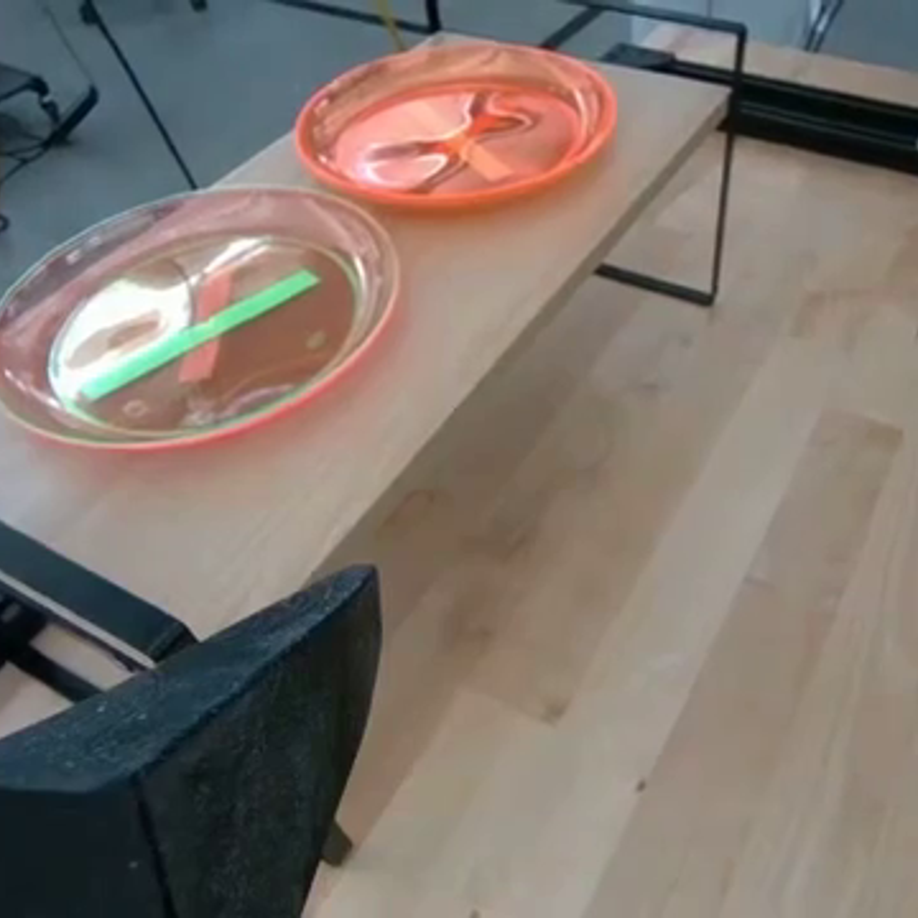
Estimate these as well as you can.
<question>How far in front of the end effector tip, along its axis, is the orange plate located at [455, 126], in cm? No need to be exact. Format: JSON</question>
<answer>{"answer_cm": 36}</answer>
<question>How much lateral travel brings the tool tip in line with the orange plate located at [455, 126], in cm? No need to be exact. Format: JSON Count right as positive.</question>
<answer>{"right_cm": -8}</answer>
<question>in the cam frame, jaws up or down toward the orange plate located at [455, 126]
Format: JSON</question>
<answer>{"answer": "up"}</answer>
